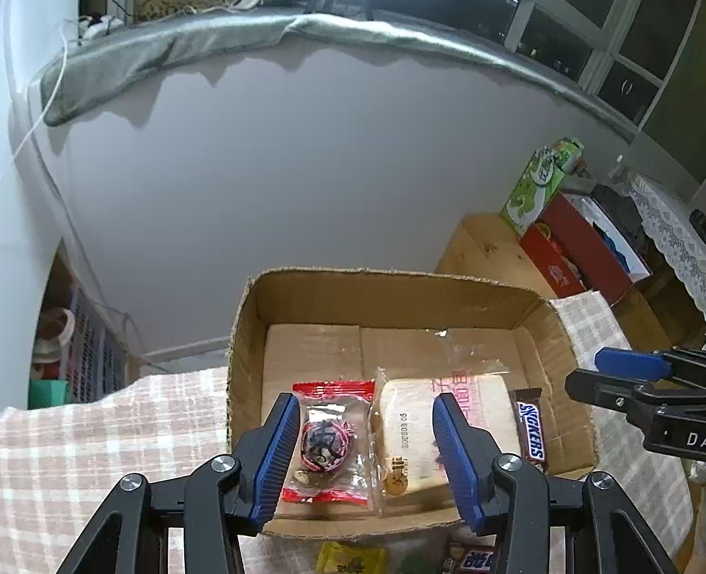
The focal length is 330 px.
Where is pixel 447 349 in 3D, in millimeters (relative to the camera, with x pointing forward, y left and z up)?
(276, -84, -55)

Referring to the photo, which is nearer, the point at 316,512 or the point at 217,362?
the point at 316,512

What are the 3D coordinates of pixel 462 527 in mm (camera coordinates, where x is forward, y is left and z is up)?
(186, -82, -180)

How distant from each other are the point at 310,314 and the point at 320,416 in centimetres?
9.0

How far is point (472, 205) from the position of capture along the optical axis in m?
0.819

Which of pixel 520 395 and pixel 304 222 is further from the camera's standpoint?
pixel 304 222

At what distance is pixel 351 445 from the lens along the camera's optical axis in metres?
0.187

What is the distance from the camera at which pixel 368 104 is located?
51.6 cm

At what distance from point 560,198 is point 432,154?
0.358m

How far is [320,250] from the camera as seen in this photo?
781mm

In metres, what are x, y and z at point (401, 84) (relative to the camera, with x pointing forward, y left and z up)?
(0.498, -0.081, 0.364)

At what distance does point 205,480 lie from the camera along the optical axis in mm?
65

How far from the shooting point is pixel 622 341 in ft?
1.081

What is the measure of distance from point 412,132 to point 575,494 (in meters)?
0.646

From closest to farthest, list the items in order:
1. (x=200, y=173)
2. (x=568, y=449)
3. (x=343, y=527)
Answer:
1. (x=343, y=527)
2. (x=568, y=449)
3. (x=200, y=173)

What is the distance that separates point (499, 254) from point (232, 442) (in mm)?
783

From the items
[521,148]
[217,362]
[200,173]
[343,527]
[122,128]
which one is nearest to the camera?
[343,527]

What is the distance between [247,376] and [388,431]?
10.1 centimetres

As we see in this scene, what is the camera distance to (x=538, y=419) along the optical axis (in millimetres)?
223

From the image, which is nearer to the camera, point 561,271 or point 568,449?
point 568,449

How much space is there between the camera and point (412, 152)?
62.9cm

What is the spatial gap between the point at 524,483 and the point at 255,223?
663 millimetres

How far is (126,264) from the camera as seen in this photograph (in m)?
0.584
